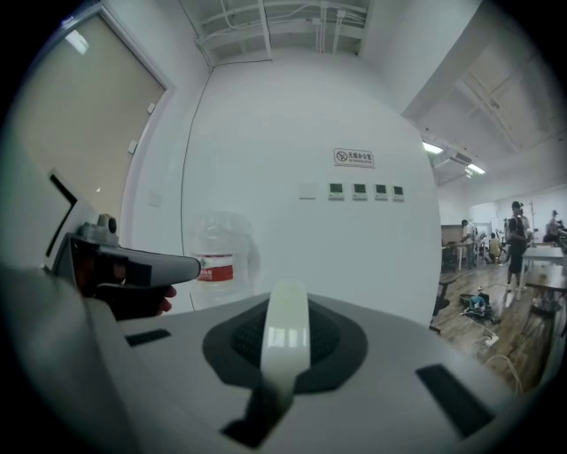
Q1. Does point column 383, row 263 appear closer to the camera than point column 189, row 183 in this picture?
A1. yes

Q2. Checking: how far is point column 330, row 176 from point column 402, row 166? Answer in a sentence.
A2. The real-world distance between point column 330, row 176 and point column 402, row 166 is approximately 52.3 cm.

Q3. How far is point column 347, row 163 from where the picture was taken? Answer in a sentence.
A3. The z-distance from the camera to point column 347, row 163 is 67.8 cm.

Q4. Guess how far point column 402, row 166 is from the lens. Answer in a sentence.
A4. Point column 402, row 166 lies at roughly 65.2 cm from the camera.

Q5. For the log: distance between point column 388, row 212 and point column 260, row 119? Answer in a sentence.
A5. The distance of point column 388, row 212 from point column 260, row 119 is about 98.5 cm.

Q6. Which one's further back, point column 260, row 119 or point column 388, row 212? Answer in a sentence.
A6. From the camera's viewpoint, the farther of point column 260, row 119 and point column 388, row 212 is point column 260, row 119.

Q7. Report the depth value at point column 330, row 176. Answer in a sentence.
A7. Point column 330, row 176 appears at a camera distance of 67.8 cm.

